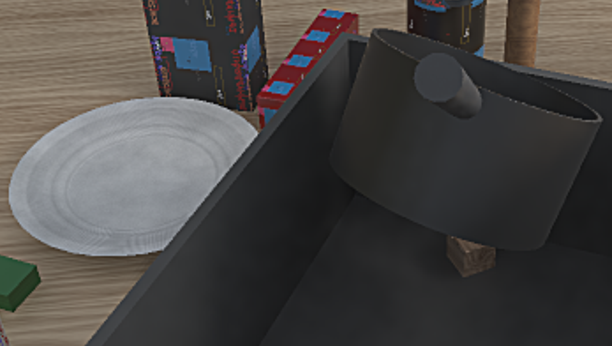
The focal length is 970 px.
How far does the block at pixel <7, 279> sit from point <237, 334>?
roughly 0.219 m
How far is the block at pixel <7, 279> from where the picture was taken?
roughly 0.815 m
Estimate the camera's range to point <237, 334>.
roughly 0.716 m
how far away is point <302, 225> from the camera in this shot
roughly 0.788 m
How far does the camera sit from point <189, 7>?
roughly 0.952 m
